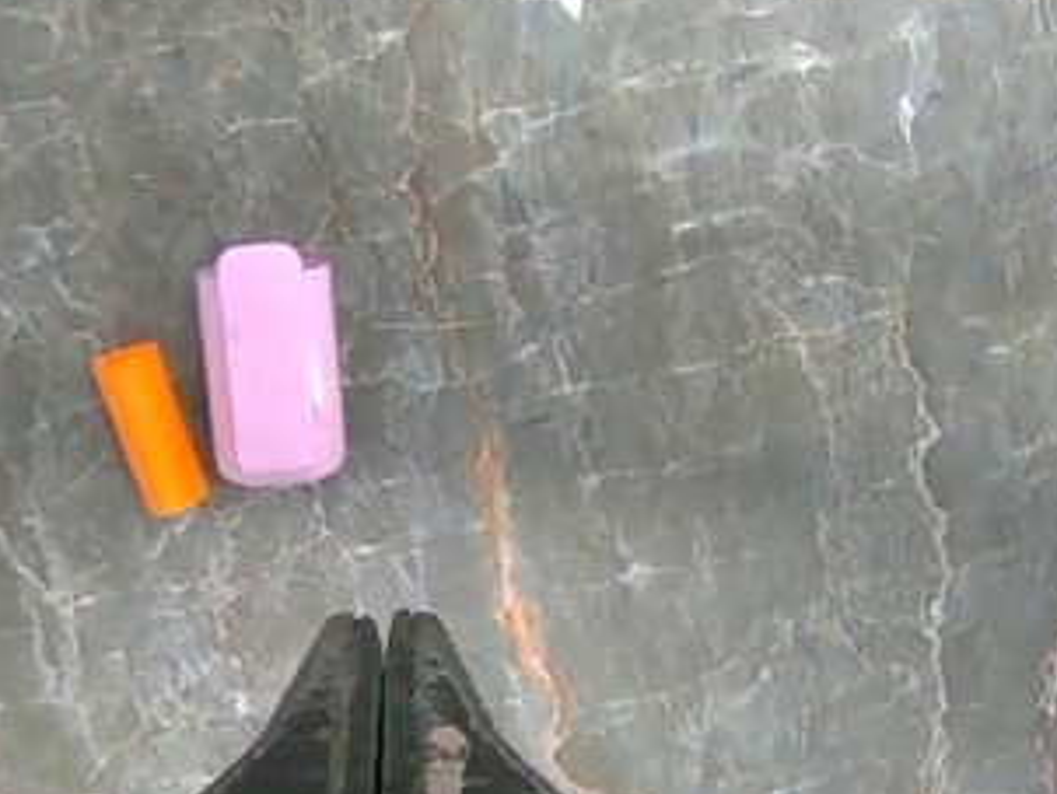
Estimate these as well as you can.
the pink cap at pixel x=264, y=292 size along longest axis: 4 centimeters
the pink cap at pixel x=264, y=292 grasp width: 2 centimeters
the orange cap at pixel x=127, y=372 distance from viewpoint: 27 centimeters
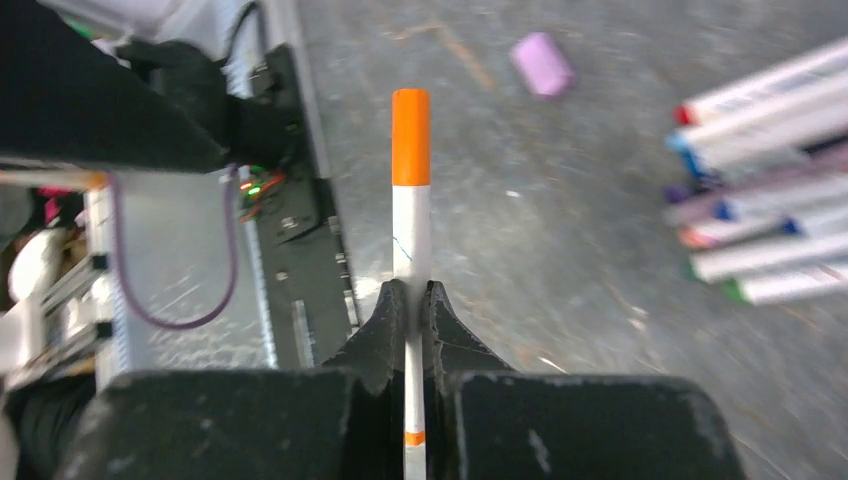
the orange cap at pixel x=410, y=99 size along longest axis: 3 centimeters
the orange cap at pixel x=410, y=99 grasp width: 1 centimeter
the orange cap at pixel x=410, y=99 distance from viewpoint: 13 centimeters
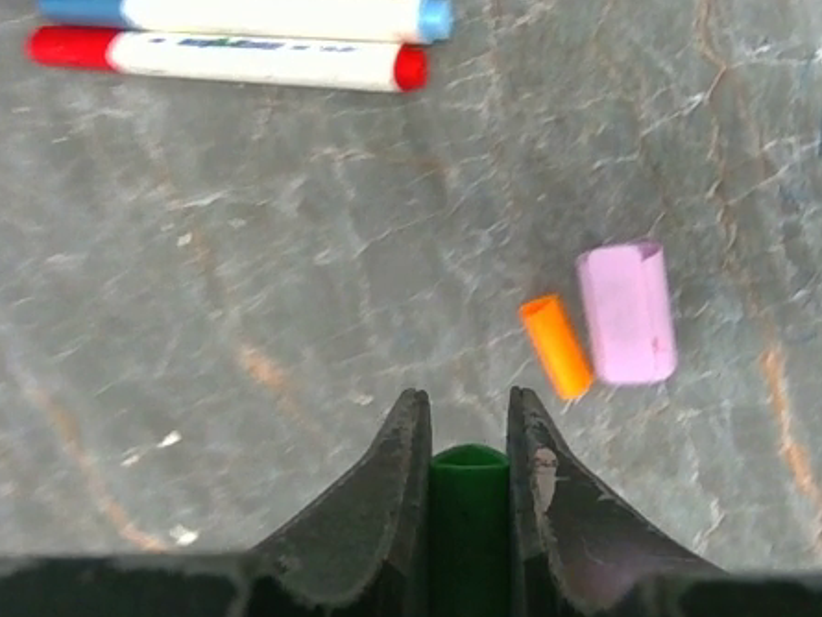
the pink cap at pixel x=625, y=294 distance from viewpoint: 22 centimeters
